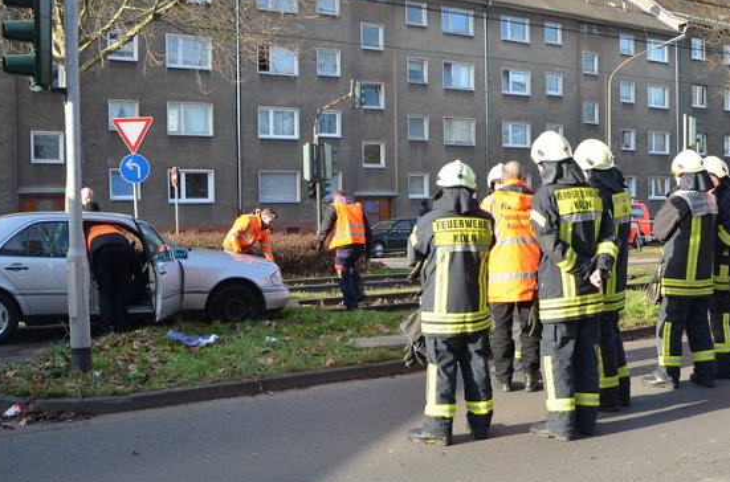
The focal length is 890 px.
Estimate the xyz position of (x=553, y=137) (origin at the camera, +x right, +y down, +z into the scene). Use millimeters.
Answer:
(1336, -738, 6274)

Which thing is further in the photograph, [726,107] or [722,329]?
[726,107]

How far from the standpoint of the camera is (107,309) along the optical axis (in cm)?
984

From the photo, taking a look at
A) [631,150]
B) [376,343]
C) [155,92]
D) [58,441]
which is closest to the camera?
[58,441]

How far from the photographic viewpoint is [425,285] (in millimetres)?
5986

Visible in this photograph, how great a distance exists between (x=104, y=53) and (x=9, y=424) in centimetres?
1527

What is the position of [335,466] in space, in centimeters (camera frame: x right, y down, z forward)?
(-18, 141, 551)

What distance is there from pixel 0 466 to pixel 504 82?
38.9 m

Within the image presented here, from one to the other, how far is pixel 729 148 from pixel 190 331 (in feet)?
157

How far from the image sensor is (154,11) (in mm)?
20409

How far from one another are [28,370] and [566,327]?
4.63 meters

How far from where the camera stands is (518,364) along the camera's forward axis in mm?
7971

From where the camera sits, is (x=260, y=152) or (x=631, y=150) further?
(x=631, y=150)

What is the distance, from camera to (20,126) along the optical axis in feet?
104

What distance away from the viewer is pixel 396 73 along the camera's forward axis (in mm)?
38960

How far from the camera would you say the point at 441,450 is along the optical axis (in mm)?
5806

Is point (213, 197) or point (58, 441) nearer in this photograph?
point (58, 441)

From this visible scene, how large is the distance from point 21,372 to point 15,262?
9.80 feet

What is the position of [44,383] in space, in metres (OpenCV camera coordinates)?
(-2.64, 1.17, 7.32)

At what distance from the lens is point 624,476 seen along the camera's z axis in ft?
17.2

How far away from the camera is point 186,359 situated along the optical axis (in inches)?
328

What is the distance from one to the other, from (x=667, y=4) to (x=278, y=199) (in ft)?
94.9

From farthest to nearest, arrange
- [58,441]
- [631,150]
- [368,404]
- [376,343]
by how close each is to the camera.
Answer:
1. [631,150]
2. [376,343]
3. [368,404]
4. [58,441]
